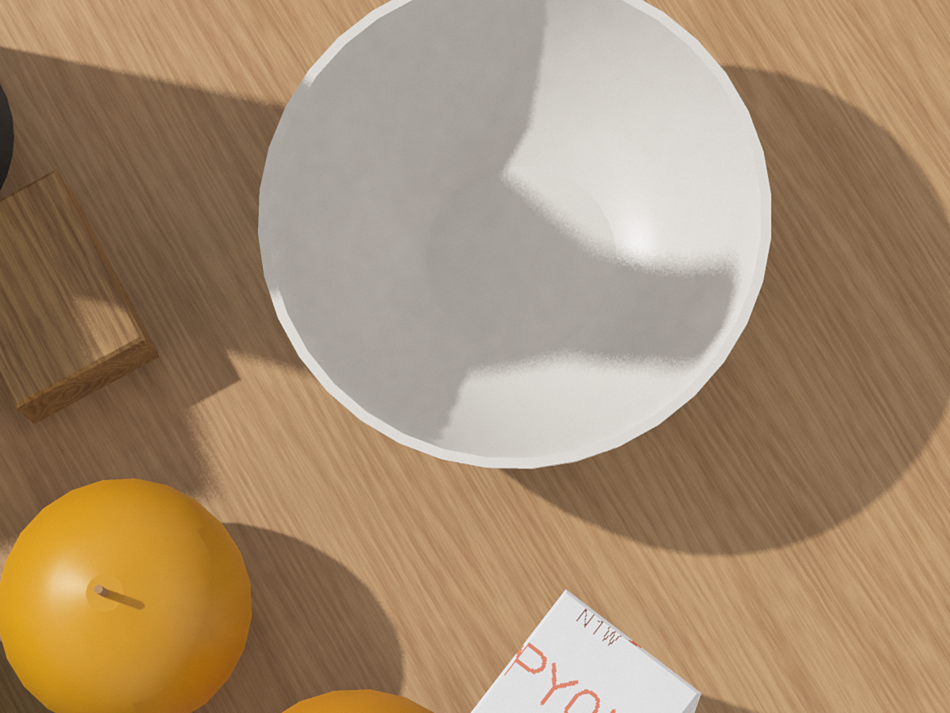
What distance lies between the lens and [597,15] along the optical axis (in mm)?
896

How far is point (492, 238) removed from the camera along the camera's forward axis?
0.930 metres

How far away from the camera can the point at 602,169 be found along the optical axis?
3.051 feet

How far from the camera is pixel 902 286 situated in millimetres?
924

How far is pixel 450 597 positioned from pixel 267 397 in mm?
86

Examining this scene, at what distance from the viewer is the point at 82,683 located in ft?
2.797

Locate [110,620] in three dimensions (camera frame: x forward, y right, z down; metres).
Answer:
(0.847, -0.105, 0.076)

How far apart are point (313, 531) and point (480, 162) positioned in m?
0.128

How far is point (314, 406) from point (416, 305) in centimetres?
4.5

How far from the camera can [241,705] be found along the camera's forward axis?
2.987 ft

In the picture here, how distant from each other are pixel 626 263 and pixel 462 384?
0.212 feet

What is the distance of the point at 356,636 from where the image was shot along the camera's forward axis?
91.3cm

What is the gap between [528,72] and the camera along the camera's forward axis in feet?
3.025

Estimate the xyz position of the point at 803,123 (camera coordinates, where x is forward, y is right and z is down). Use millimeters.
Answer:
(936, 104, -74)
